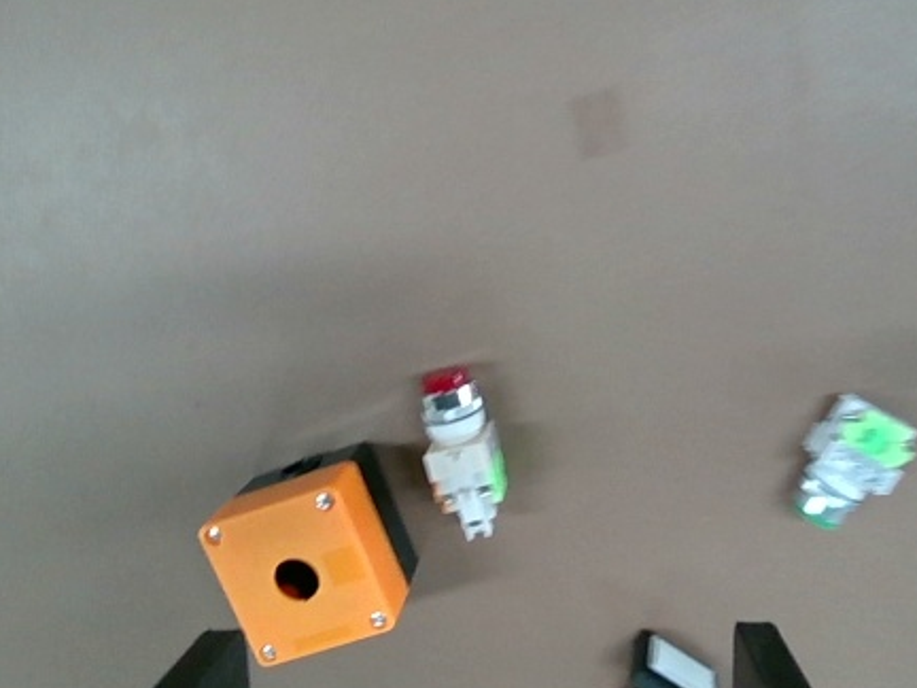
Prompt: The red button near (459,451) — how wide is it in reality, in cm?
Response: 3.9 centimeters

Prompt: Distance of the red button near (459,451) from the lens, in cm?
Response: 40.0 centimeters

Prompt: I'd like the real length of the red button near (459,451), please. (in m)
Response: 0.085 meters

